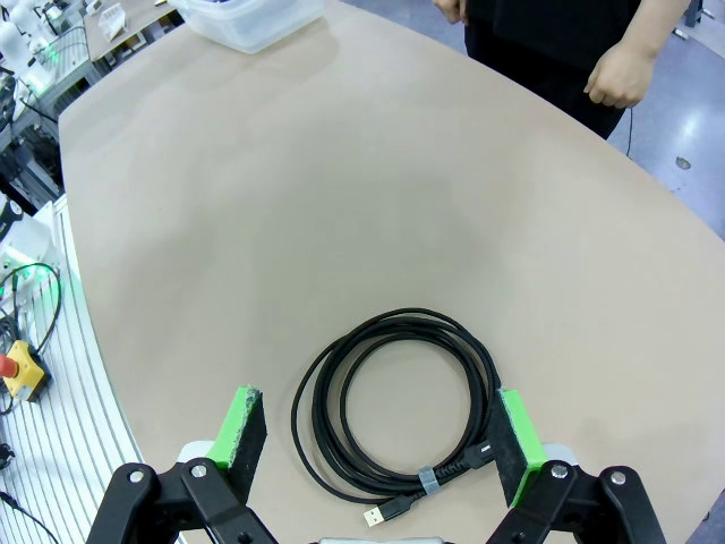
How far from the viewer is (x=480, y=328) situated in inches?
13.17

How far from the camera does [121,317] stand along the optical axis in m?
0.404

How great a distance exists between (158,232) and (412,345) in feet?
1.082

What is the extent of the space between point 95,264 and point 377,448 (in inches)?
16.29

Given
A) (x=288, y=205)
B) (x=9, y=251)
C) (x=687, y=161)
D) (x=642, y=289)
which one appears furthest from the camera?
(x=687, y=161)

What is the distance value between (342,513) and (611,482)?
0.837 feet

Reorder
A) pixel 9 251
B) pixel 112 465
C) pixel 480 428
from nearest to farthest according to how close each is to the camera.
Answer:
pixel 480 428 < pixel 112 465 < pixel 9 251

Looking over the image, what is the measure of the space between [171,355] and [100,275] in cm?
17.4

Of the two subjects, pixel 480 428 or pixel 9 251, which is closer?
pixel 480 428

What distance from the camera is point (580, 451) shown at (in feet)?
0.894

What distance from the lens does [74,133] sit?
0.630 meters

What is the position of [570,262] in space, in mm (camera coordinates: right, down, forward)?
(190, -17, 346)

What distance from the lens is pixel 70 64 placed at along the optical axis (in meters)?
1.284

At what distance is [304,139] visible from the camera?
0.474 m

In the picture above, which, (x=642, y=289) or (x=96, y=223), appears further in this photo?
(x=96, y=223)

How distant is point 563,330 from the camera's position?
0.320 meters

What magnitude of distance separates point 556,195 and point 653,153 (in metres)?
1.582

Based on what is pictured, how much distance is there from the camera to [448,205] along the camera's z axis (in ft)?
1.298

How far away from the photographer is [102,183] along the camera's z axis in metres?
0.524

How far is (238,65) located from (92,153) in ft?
0.966

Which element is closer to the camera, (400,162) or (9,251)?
(400,162)

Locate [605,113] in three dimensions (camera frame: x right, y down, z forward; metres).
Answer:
(0.454, -0.314, 0.633)

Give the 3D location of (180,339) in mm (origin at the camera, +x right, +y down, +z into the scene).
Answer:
(-183, 58, 378)
